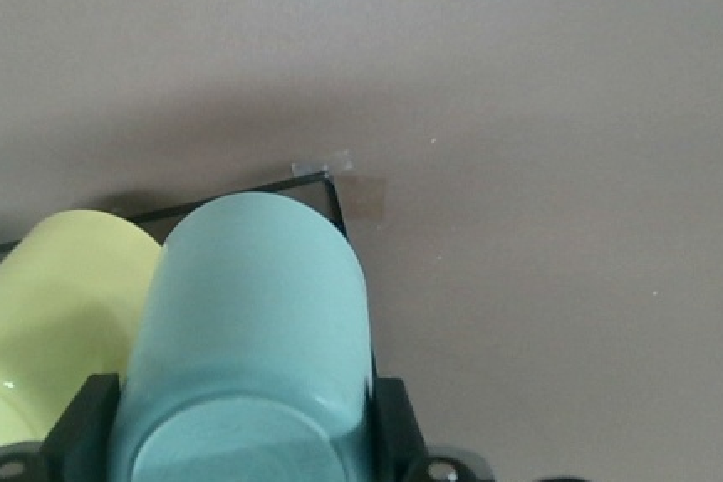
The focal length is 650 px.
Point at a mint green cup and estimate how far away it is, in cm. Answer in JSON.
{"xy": [240, 390], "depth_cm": 12.5}
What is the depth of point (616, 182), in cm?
34.0
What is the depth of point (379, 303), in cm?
35.6
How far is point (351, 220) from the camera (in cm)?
34.5
